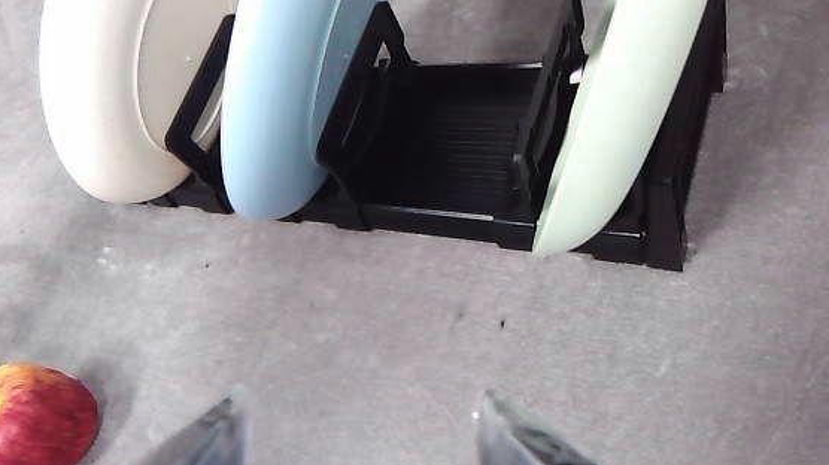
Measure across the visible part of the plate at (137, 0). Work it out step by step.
True size: about 9.8 cm
Opposite edges: (41, 32), (196, 70)
Size in the image = sqrt((196 - 41)^2 + (70 - 32)^2) = 160 px
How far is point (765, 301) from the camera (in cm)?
30.2
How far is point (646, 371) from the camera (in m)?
0.31
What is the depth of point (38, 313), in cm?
52.0
